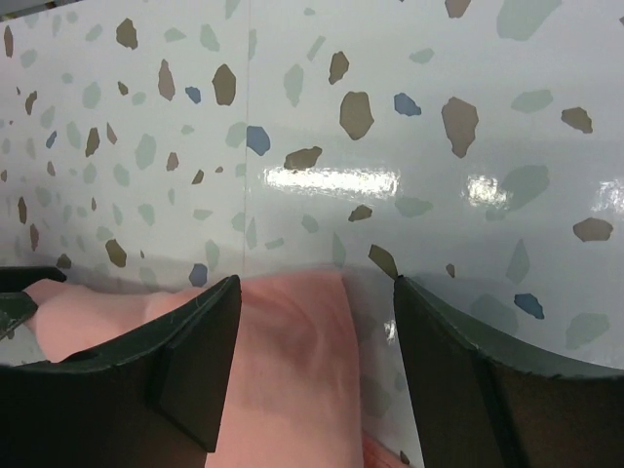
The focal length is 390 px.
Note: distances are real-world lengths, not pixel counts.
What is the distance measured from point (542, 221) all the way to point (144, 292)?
0.696 ft

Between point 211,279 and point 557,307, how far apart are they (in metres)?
0.16

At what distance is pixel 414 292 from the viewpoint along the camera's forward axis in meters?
0.12

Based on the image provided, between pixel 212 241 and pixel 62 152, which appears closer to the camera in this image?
pixel 212 241

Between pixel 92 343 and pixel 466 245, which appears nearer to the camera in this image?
pixel 466 245

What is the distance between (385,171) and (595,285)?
0.08m

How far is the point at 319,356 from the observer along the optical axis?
149 millimetres

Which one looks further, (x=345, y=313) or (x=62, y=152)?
(x=62, y=152)

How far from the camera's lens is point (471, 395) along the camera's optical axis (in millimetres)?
75

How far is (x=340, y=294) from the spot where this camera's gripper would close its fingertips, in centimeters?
1.4

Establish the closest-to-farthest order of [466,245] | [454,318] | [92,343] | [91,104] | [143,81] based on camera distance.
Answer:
[454,318]
[466,245]
[92,343]
[143,81]
[91,104]

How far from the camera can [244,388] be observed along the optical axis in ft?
0.52

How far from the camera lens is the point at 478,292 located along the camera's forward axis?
141 mm

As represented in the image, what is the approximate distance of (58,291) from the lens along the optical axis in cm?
22.1

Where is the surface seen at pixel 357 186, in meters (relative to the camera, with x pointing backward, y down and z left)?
(-0.158, -0.022, -0.015)

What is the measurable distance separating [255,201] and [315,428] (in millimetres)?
102

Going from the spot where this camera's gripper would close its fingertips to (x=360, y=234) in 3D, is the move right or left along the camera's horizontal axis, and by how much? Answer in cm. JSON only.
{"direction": "right", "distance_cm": 1.8}

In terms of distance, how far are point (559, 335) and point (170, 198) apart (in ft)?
0.63

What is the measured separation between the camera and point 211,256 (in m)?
0.20

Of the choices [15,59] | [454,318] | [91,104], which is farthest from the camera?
[15,59]

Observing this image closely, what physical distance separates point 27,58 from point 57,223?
0.371ft

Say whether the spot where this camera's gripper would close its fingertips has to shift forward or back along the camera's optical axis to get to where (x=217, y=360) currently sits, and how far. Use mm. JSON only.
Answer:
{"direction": "back", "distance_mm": 33}

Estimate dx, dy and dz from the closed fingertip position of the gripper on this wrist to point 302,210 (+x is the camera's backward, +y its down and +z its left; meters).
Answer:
(-0.022, -0.031, 0.006)

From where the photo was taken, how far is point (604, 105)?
11.7 centimetres

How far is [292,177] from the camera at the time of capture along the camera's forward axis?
0.17m

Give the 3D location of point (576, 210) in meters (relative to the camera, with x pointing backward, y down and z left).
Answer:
(-0.123, -0.010, -0.084)

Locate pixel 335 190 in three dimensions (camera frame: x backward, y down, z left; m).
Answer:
(-0.163, -0.021, -0.007)
